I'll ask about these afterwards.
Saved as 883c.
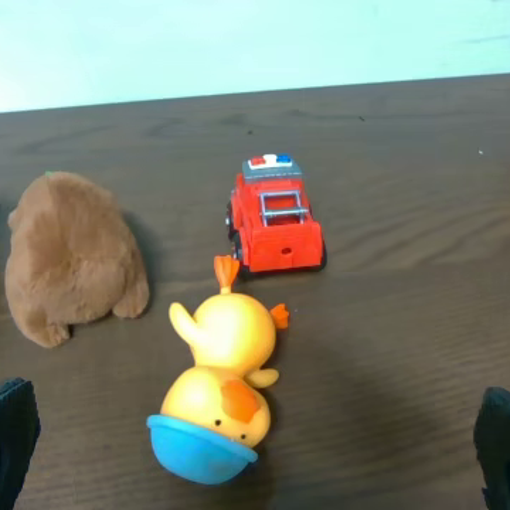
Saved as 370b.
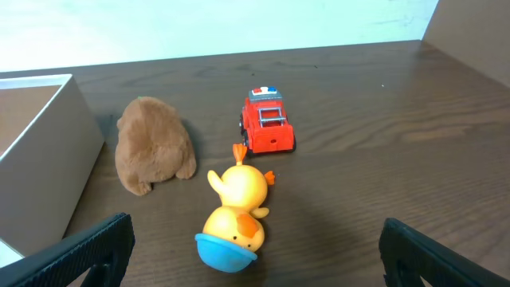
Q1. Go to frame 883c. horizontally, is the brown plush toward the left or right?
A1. Left.

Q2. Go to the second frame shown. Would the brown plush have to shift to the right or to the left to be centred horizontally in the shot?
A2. Right.

